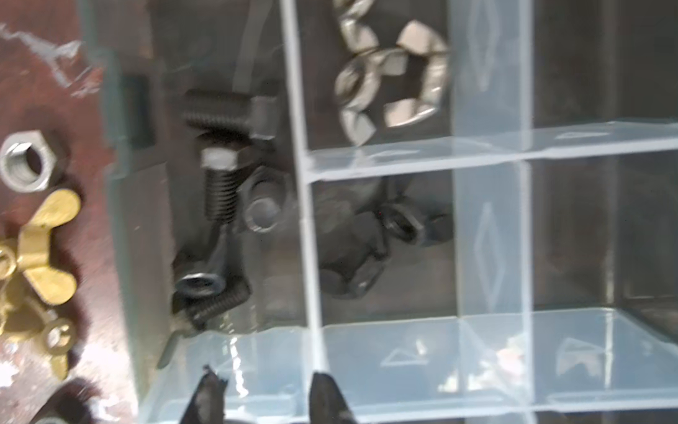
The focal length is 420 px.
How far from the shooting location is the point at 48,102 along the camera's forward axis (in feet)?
0.53

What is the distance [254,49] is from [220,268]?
85mm

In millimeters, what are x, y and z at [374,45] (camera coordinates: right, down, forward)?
(13, -62, 166)

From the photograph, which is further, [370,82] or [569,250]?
[569,250]

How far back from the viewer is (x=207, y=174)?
0.16m

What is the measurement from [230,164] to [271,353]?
0.07 meters

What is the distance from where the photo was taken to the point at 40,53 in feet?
0.52

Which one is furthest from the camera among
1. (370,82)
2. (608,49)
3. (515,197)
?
(608,49)

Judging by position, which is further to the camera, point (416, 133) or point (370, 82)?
point (416, 133)

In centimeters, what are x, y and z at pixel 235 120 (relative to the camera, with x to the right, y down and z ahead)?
(-4.0, -3.3, 15.5)

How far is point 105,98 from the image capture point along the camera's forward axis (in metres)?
0.12

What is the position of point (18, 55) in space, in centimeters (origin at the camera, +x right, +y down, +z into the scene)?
(-14.0, -6.3, 15.6)

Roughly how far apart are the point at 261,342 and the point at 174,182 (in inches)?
2.93

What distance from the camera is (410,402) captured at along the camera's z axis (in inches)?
5.86

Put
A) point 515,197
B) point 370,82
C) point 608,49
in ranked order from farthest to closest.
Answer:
point 608,49
point 370,82
point 515,197

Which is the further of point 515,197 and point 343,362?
point 343,362

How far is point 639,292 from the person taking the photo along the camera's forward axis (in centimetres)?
19.7

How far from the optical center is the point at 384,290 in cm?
19.9

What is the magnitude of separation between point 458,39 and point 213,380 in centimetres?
14.0

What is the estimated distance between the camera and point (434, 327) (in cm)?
19.5

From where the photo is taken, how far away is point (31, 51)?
0.514 ft

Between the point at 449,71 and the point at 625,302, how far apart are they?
0.376 ft

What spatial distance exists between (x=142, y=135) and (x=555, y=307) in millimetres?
185
